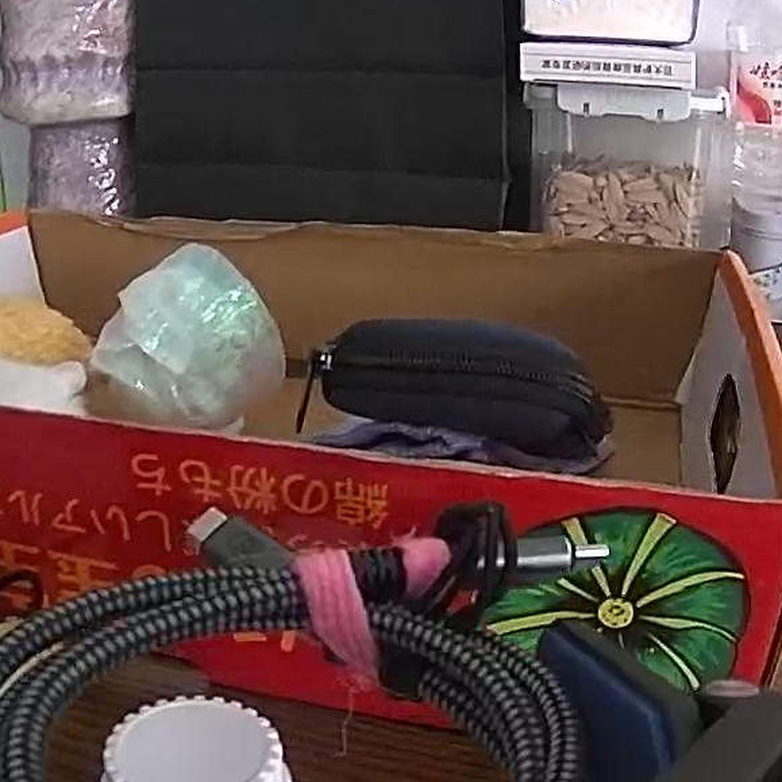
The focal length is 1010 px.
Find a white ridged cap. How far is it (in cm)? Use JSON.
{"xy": [193, 777], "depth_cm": 19.2}
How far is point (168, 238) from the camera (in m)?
0.455
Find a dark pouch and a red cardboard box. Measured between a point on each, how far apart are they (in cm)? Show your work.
Dark pouch: pixel (494, 380), depth ≈ 24.5 cm
Red cardboard box: pixel (704, 503), depth ≈ 18.0 cm
Gap across the image ≈ 3.7 cm
Depth gap = 24.5 - 18.0 = 6.5 cm
Straight-line distance = sqrt(gap across the image^2 + depth gap^2) = sqrt(3.7^2 + 6.5^2) = 7.5 cm
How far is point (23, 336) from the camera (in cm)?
36.3
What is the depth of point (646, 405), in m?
0.400
